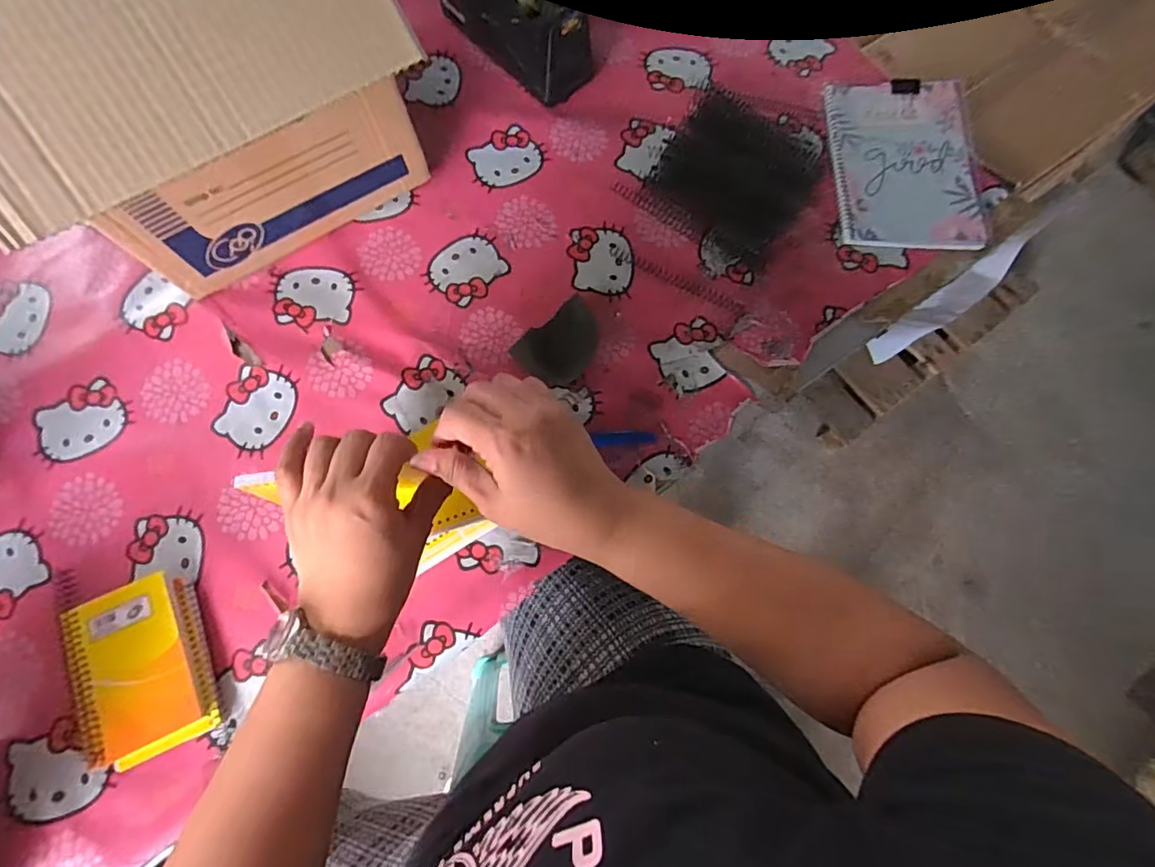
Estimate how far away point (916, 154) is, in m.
0.61
